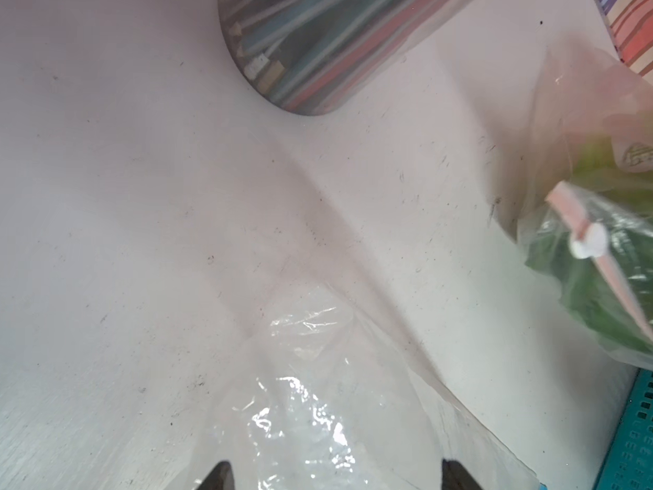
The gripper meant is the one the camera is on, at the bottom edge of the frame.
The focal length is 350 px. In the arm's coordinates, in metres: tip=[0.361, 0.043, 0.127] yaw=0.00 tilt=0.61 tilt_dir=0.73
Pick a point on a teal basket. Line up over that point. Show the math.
Teal basket: pixel (646, 466)
Spot straight below the gripper: (242, 369)
Gap right in the image ≈ 0.368 m
Gap up in the image ≈ -0.129 m
Image right, in the arm's axes = (cos(yaw), sin(yaw)) = (cos(0.00), sin(0.00)) = (1.000, 0.000)
Image up, in the arm's axes = (-sin(yaw), cos(yaw)) = (0.000, 1.000)
Move = gap right × image right + gap up × image up = 0.368 × (1.000, 0.000) + (-0.129) × (0.000, 1.000) = (0.368, -0.129) m
New position = tip + move = (0.361, 0.043) + (0.368, -0.129) = (0.729, -0.086) m
Length of the move = √(0.368² + (-0.129)²) = 0.390 m
Already lined up (within 0.02 m)? 0.390 ≥ 0.02, so no
